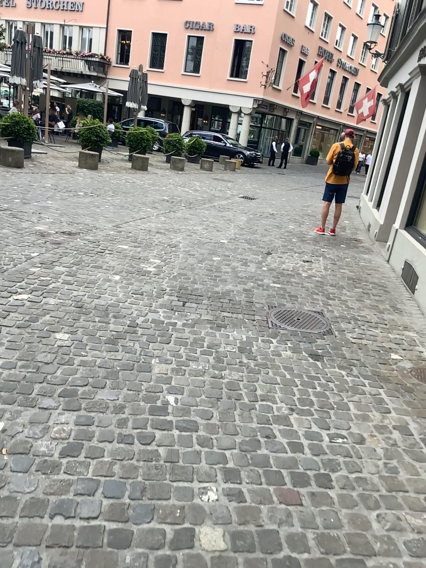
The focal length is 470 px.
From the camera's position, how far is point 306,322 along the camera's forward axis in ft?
12.6

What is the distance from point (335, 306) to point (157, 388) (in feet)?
7.58

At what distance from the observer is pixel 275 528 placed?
5.58 ft

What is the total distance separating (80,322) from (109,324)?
19 cm

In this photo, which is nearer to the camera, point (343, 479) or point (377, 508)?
point (377, 508)

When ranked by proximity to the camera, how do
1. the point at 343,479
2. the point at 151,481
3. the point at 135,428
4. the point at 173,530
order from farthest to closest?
the point at 135,428, the point at 343,479, the point at 151,481, the point at 173,530

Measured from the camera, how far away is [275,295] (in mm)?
4379

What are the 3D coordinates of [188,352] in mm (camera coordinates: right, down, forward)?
(-151, 478, 3012)

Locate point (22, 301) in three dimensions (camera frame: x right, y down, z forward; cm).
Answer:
(-138, 17, 344)

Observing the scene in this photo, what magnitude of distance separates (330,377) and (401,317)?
1.68m

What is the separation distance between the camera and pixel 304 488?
75.9 inches

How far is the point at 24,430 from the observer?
2066 millimetres

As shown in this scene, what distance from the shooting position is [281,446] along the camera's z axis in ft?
7.18

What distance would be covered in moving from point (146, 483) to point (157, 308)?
193 centimetres

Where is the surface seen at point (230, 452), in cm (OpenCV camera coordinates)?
(8, 77, 209)

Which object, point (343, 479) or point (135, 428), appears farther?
point (135, 428)

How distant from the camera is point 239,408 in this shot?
245cm

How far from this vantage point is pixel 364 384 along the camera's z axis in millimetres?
2904

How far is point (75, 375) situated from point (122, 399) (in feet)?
1.13

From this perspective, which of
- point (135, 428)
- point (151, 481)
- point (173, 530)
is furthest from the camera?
point (135, 428)

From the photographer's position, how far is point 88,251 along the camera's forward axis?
194 inches

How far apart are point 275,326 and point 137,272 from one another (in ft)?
4.90
